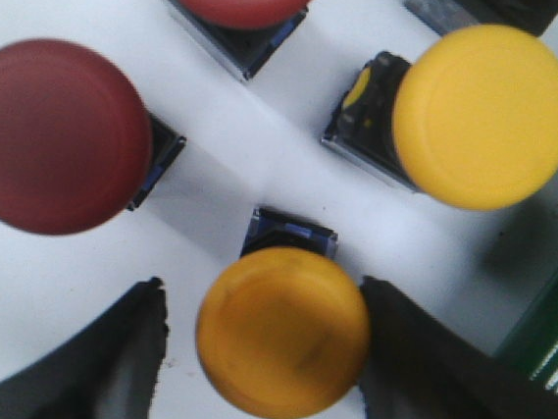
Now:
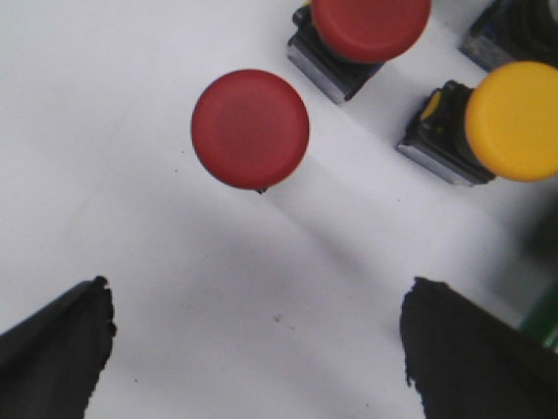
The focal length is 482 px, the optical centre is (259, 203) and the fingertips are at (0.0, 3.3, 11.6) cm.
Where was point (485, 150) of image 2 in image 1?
[422, 166]
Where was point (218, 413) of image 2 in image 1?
out of view
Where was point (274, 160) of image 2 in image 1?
[90, 189]
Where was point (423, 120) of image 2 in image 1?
[345, 109]
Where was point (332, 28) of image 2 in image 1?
out of view
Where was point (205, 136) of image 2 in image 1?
out of view
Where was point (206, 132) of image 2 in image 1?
out of view
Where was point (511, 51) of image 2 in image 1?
[471, 7]
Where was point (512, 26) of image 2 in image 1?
out of view
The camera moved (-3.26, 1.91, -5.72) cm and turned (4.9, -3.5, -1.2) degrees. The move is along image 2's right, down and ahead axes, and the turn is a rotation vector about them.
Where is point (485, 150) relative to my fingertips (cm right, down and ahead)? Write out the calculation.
In image 1: (422, 166)
Lens distortion: small
Without the rotation = (422, 166) rotated by (-4.9, 3.5, 1.2) degrees = (455, 211)
Parallax in y = 211 - 150 = 61 px
Pixels from centre = 211 - 203 = 8 px
Depth = (focal length * move down - pixels from centre * move ahead) / parallax = (482 * 1.91 - 8 * (-5.72)) / 61 = (920.62 - (-45.76)) / 61 = 966.38 / 61 = 15.8 cm
Right of the camera = (x - centre x) * depth / focal length = (485 - 259) * 15.8 / 482 = 7.4 cm
Down from the camera = (y - centre y) * depth / focal length = (150 - 203) * 15.8 / 482 = -1.7 cm
Offset = (right, down, depth) - fingertips = (7.4, -1.7, 15.8) - (0.0, 3.3, 11.6) = (7.4, -5.0, 4.2) cm
Would the fingertips close on that exact spot? no
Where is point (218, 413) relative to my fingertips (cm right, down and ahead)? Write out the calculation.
In image 1: out of view, so can't triangulate
Estimated depth ~ 23.5 cm
Right of the camera = (x - centre x) * depth / focal length = (218 - 259) * 23.5 / 482 = -2.0 cm
Down from the camera = (y - centre y) * depth / focal length = (413 - 203) * 23.5 / 482 = 10.2 cm
Offset = (right, down, depth) - fingertips = (-2.0, 10.2, 23.5) - (0.0, 3.3, 11.6) = (-2.0, 6.9, 11.9) cm
Would the fingertips close on that exact spot? no
